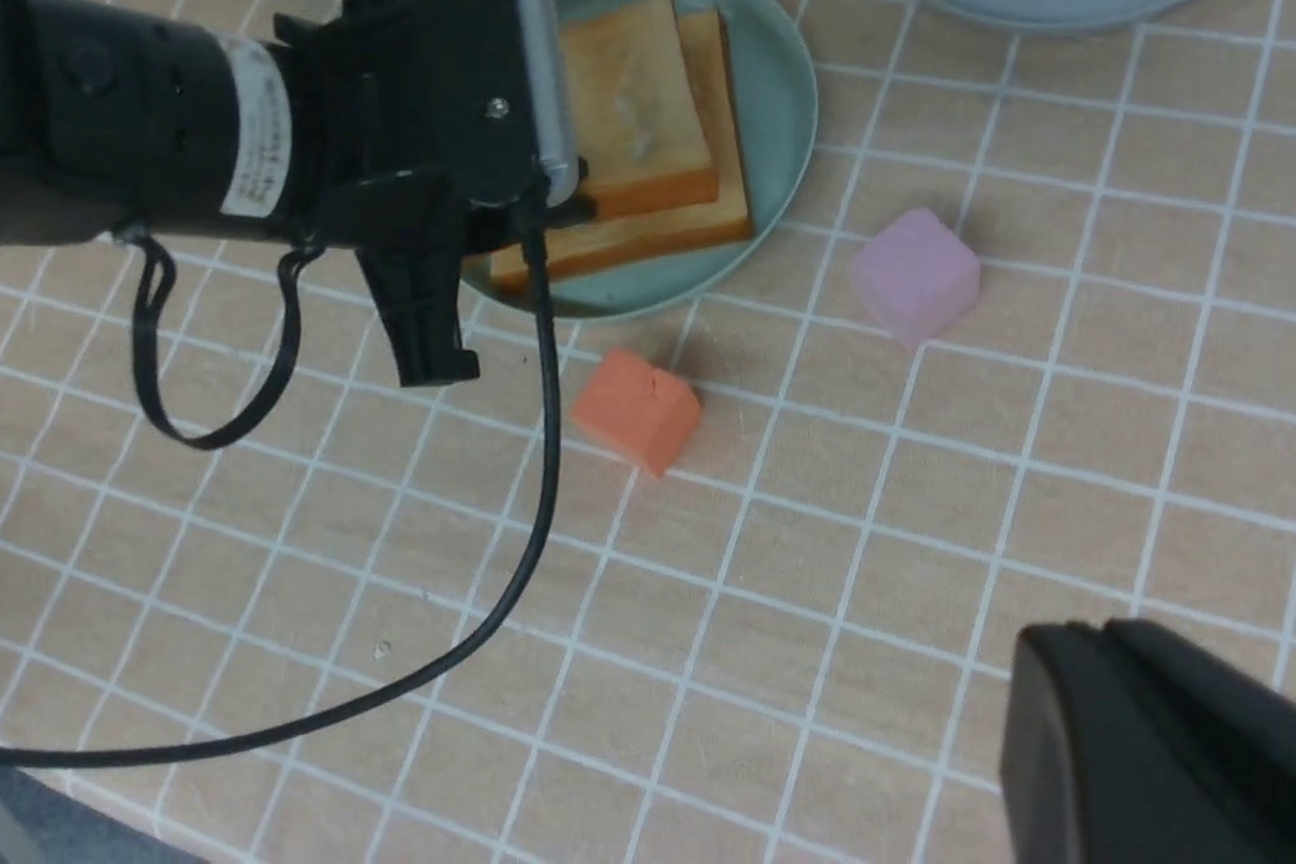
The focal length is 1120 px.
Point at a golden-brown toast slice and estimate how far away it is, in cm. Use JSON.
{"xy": [587, 248], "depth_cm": 48.0}
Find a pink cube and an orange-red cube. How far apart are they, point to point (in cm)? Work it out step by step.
Pink cube: at (918, 267), depth: about 42.4 cm
Orange-red cube: at (637, 407), depth: about 43.4 cm
Offset in the image plane: about 11.8 cm
Depth offset = 43.4 - 42.4 = 1.0 cm
Straight-line distance = sqrt(offset in the image plane^2 + depth offset^2) = sqrt(11.8^2 + 1.0^2) = 11.8 cm
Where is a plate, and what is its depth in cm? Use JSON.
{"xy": [643, 285], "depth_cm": 48.7}
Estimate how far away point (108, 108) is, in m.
0.27
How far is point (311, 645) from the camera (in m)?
0.47
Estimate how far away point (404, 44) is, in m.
0.32
